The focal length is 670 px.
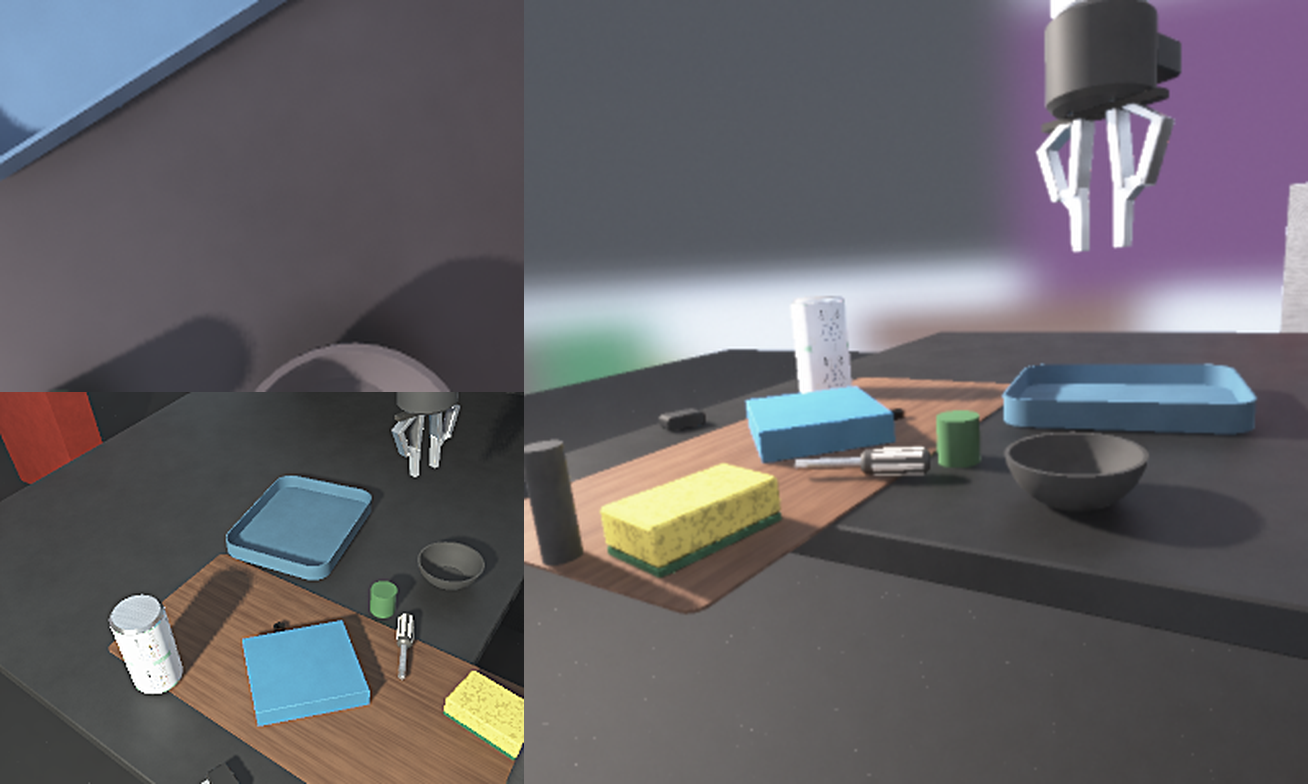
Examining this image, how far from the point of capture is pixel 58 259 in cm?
28.3

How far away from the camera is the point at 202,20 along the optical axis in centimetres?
27.2

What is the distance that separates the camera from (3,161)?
0.253 meters

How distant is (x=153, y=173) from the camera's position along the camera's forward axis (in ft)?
0.920

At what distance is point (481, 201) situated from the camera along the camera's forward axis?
27.6 centimetres

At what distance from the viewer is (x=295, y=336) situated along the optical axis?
0.281m

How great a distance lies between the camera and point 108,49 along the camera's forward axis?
27.4 cm
